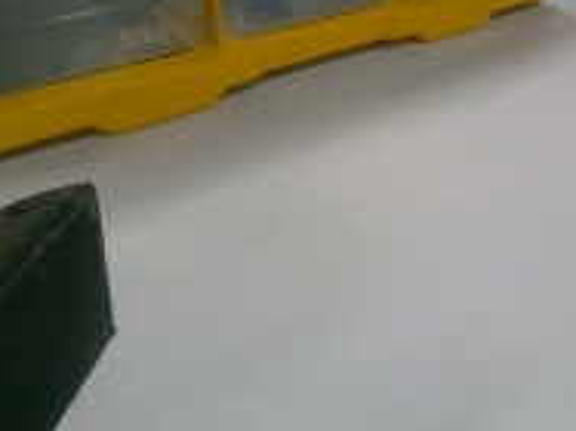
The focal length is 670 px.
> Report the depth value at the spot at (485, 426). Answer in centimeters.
18.7 centimeters
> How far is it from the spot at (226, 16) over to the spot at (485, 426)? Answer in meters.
0.218 meters
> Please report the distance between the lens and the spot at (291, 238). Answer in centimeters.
24.8 centimeters
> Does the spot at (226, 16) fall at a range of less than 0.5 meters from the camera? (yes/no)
yes
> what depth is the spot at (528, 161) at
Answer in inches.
11.3 inches
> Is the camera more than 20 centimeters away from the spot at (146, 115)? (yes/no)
yes
